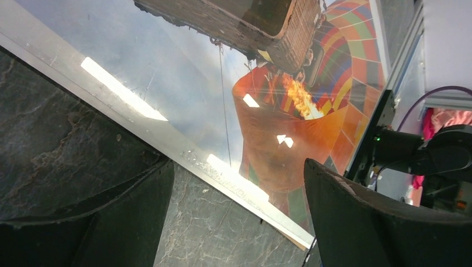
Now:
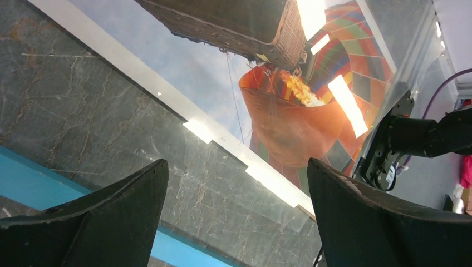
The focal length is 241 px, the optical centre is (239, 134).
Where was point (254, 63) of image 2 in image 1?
[253, 62]
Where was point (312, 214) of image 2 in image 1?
[295, 240]
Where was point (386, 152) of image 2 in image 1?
[368, 164]
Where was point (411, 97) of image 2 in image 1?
[394, 106]
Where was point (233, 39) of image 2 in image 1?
[230, 26]
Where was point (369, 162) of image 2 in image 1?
[353, 176]
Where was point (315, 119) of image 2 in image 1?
[312, 134]
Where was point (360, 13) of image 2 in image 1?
[369, 9]
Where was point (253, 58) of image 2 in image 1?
[253, 55]
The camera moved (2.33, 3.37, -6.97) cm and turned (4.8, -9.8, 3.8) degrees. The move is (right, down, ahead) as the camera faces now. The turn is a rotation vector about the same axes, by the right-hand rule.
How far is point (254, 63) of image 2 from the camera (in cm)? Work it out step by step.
In image 1: (253, 62)
Lens distortion: small
Without the rotation = (253, 62) rotated by (-4.8, 9.8, -3.8) degrees = (290, 80)
Shift in x = 290 - 254 = 36 px
Pixels from centre = 290 - 239 = 51 px
Depth = (focal length * move right - pixels from centre * move ahead) / shift = (241 * 2.33 - 51 * (-6.97)) / 36 = (561.53 - (-355.47)) / 36 = 917 / 36 = 25.5 cm
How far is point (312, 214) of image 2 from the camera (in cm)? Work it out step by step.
In image 1: (295, 240)
Lens distortion: small
Without the rotation = (295, 240) rotated by (-4.8, 9.8, -3.8) degrees = (353, 267)
Shift in y = 267 - 214 = 53 px
Pixels from centre = 267 - 134 = 133 px
Depth = (focal length * move down - pixels from centre * move ahead) / shift = (241 * 3.37 - 133 * (-6.97)) / 53 = (812.17 - (-927.01)) / 53 = 1739.18 / 53 = 32.8 cm
